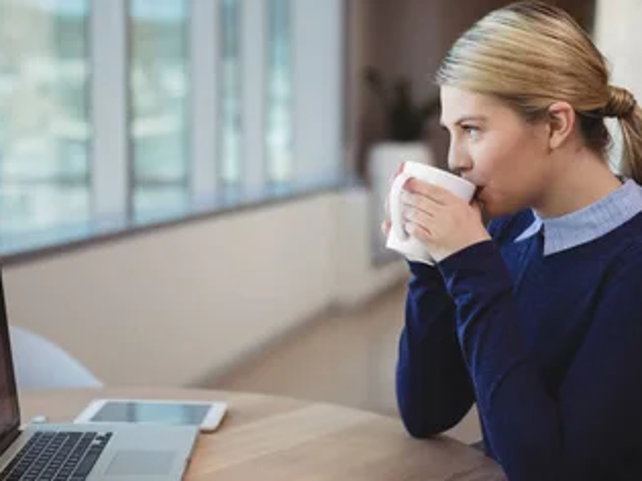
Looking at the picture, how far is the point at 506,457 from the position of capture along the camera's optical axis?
4.53 ft

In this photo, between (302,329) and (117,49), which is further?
(302,329)

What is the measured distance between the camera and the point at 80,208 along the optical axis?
6.15m

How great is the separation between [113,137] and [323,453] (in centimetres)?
385

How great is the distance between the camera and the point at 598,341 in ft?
4.62

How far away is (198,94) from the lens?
21.1ft

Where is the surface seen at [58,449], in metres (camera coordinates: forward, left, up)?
(1.56, 0.38, -0.30)

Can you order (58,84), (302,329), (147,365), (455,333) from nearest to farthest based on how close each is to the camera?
(455,333) < (147,365) < (58,84) < (302,329)

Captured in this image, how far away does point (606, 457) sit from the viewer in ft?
4.51

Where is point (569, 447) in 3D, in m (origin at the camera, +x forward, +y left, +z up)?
(1.37, -0.31, -0.26)

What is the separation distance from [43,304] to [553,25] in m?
2.66

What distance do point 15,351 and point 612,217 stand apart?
1.30 m

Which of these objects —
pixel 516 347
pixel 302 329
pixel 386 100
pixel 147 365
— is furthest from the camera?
pixel 386 100

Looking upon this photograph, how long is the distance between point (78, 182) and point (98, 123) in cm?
93

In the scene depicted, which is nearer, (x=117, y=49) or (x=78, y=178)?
(x=117, y=49)

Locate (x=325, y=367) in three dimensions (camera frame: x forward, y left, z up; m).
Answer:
(5.98, -0.02, -0.70)

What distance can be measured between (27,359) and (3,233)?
1.97 m

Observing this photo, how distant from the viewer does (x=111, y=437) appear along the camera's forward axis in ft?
5.34

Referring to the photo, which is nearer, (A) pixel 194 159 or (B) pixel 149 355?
(B) pixel 149 355

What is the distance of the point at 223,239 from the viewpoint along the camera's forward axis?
5.77 m

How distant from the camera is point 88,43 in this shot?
16.9 ft

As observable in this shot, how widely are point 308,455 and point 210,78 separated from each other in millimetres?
4984

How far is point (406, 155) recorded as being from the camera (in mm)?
10132
